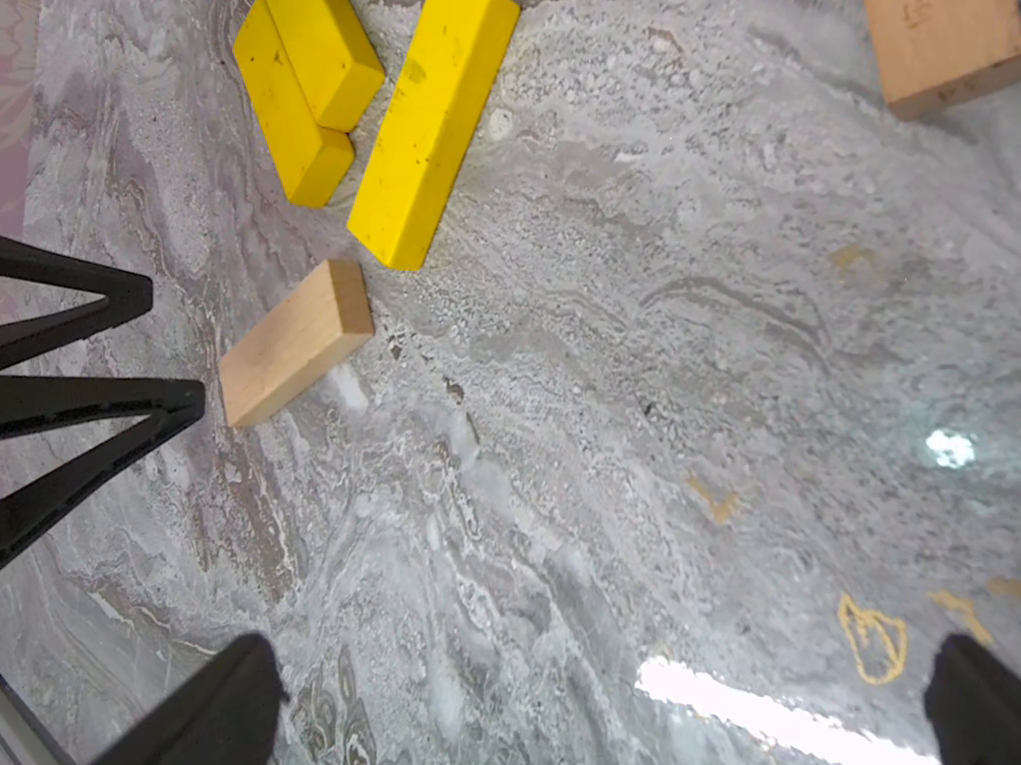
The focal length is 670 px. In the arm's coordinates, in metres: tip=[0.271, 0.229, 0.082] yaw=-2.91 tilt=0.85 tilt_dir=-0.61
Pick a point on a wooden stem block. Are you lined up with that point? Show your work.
Wooden stem block: pixel (318, 323)
Where the gripper would land if lowered straight down: (792, 571)
Gap right in the picture ≈ -0.172 m
Gap up in the picture ≈ 0.059 m
Picture right, in the arm's axes = (cos(yaw), sin(yaw)) = (cos(-2.91), sin(-2.91)) = (-0.973, -0.230)
Picture up, in the arm's axes = (-sin(yaw), cos(yaw)) = (0.230, -0.973)
Move = gap right × picture right + gap up × picture up = -0.172 × (-0.973, -0.230) + 0.059 × (0.230, -0.973) = (0.181, -0.018) m
New position = tip + move = (0.271, 0.229) + (0.181, -0.018) = (0.452, 0.211) m
Distance to move = √(0.181² + (-0.018)²) = 0.182 m
Lined up (within 0.02 m)? 0.182 ≥ 0.02, so no
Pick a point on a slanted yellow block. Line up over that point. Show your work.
Slanted yellow block: pixel (331, 52)
Where the gripper would land if lowered straight down: (792, 571)
Gap right in the picture ≈ -0.167 m
Gap up in the picture ≈ 0.154 m
Picture right, in the arm's axes = (cos(yaw), sin(yaw)) = (cos(-2.91), sin(-2.91)) = (-0.973, -0.230)
Picture up, in the arm's axes = (-sin(yaw), cos(yaw)) = (0.230, -0.973)
Move = gap right × picture right + gap up × picture up = -0.167 × (-0.973, -0.230) + 0.154 × (0.230, -0.973) = (0.198, -0.111) m
New position = tip + move = (0.271, 0.229) + (0.198, -0.111) = (0.469, 0.118) m
Distance to move = √(0.198² + (-0.111)²) = 0.227 m
Already lined up (within 0.02 m)? 0.227 ≥ 0.02, so no
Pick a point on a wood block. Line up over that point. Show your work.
Wood block: pixel (944, 15)
Where the gripper would land if lowered straight down: (792, 571)
Gap right in the picture ≈ 0.040 m
Gap up in the picture ≈ 0.103 m
Picture right, in the arm's axes = (cos(yaw), sin(yaw)) = (cos(-2.91), sin(-2.91)) = (-0.973, -0.230)
Picture up, in the arm's axes = (-sin(yaw), cos(yaw)) = (0.230, -0.973)
Move = gap right × picture right + gap up × picture up = 0.040 × (-0.973, -0.230) + 0.103 × (0.230, -0.973) = (-0.015, -0.109) m
New position = tip + move = (0.271, 0.229) + (-0.015, -0.109) = (0.256, 0.120) m
Distance to move = √((-0.015)² + (-0.109)²) = 0.110 m
Already lined up (within 0.02 m)? 0.110 ≥ 0.02, so no
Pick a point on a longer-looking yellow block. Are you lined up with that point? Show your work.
Longer-looking yellow block: pixel (465, 27)
Where the gripper would land if lowered straight down: (792, 571)
Gap right in the picture ≈ -0.092 m
Gap up in the picture ≈ 0.141 m
Picture right, in the arm's axes = (cos(yaw), sin(yaw)) = (cos(-2.91), sin(-2.91)) = (-0.973, -0.230)
Picture up, in the arm's axes = (-sin(yaw), cos(yaw)) = (0.230, -0.973)
Move = gap right × picture right + gap up × picture up = -0.092 × (-0.973, -0.230) + 0.141 × (0.230, -0.973) = (0.122, -0.116) m
New position = tip + move = (0.271, 0.229) + (0.122, -0.116) = (0.393, 0.113) m
Distance to move = √(0.122² + (-0.116)²) = 0.168 m
Lined up (within 0.02 m)? 0.168 ≥ 0.02, so no
